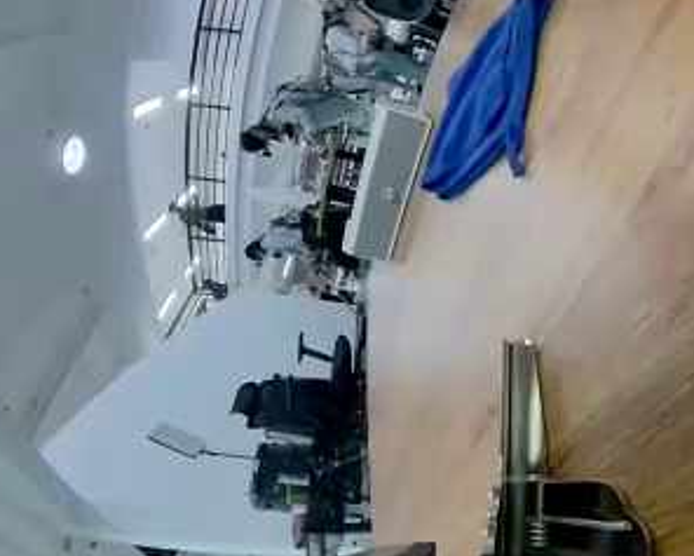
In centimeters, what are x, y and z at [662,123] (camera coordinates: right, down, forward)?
(9.9, -6.2, 9.1)

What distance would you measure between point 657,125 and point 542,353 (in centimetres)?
10.2

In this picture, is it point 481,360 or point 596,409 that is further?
point 481,360

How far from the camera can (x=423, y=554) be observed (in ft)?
0.245

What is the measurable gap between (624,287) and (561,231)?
0.172 feet

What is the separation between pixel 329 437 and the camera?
1555 mm

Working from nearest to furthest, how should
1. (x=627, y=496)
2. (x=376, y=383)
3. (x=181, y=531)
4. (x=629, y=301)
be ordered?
(x=627, y=496)
(x=629, y=301)
(x=376, y=383)
(x=181, y=531)

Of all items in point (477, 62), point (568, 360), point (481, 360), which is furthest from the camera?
point (477, 62)

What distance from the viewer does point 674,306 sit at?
7.3cm

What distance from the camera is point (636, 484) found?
67 mm

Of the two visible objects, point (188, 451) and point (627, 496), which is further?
point (188, 451)

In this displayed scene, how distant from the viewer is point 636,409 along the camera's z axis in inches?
3.00

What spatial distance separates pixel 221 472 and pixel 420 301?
3147mm

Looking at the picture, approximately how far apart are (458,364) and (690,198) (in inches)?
7.31

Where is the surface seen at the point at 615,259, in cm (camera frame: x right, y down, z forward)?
(9.1, -1.2, 10.2)

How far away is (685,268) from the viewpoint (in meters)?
0.071

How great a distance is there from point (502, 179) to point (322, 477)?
58.52 inches

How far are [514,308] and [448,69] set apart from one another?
0.474 meters

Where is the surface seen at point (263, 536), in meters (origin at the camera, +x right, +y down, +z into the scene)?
(-0.830, 1.985, 2.519)

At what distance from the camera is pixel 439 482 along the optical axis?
0.757 feet

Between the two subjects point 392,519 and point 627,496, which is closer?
point 627,496

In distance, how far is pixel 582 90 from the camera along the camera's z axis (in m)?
0.146

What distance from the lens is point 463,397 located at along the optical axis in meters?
0.216
